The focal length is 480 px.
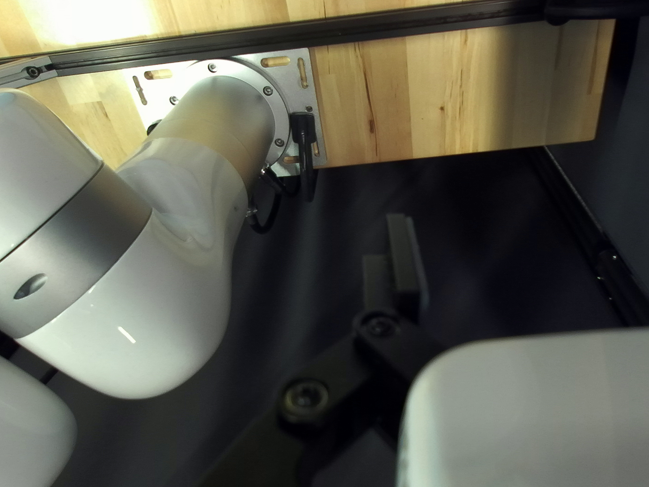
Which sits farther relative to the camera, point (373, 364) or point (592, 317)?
point (592, 317)

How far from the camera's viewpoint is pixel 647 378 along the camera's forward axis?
0.224 feet

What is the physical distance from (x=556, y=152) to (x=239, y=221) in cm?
65.5

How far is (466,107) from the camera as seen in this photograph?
1.586 ft

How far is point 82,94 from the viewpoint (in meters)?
0.506

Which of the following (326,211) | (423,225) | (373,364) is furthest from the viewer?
(326,211)

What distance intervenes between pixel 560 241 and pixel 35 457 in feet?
2.215

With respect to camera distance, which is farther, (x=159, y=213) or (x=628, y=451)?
(x=159, y=213)

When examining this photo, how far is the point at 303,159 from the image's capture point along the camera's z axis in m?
0.515

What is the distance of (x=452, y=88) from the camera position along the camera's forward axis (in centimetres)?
47.1

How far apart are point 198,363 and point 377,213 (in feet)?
1.847

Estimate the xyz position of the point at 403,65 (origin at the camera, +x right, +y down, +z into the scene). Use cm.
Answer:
(7.7, -17.3, 46.0)

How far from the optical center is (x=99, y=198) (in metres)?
0.244

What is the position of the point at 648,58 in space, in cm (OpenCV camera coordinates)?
(35.4, -20.2, 50.2)

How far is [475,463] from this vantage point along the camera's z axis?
62mm

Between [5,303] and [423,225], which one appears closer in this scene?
[5,303]

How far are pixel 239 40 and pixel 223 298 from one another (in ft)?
0.916

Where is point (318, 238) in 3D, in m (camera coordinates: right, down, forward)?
(-0.008, -0.009, 0.795)

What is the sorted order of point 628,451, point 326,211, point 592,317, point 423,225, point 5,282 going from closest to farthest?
point 628,451
point 5,282
point 592,317
point 423,225
point 326,211

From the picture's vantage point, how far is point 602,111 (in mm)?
615

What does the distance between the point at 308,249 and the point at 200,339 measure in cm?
50.2

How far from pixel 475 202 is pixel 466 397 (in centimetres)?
76.9

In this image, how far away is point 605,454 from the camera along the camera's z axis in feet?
0.194
